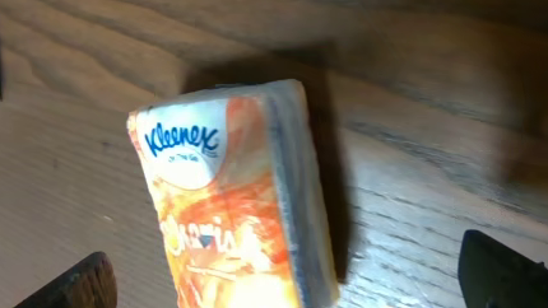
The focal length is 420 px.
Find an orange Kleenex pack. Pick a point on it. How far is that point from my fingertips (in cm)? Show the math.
Where the fingertips would meet: pixel (272, 277), depth ≈ 9.5 cm
Orange Kleenex pack: pixel (223, 141), depth ≈ 11.1 cm
Ahead = object depth − fingertip depth = 11.1 − 9.5 = 1.6 cm
Right of the fingertips ≈ -1.3 cm
Down from the fingertips ≈ -3.0 cm
Total distance = √(ahead² + right² + down²) = √(1.6² + (-1.3)² + (-3.0)²) = 3.6 cm
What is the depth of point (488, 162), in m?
0.109
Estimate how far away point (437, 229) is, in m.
0.119
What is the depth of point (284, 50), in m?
0.129
